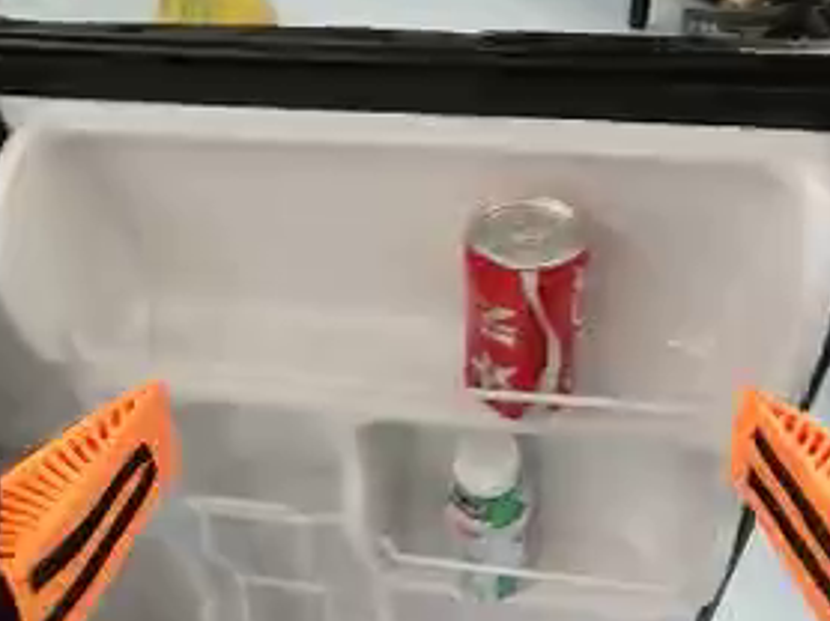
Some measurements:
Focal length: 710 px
Tell me how long the red can located at (523, 246) is, end to end. Tell me briefly. -> Estimated 0.092 metres.
What gripper opening do I need for the red can located at (523, 246)? Tell me briefly. -> Something like 0.048 metres.
how far away is the red can located at (523, 246) from the camera in this shot
Tell me briefly. -> Roughly 0.305 metres.
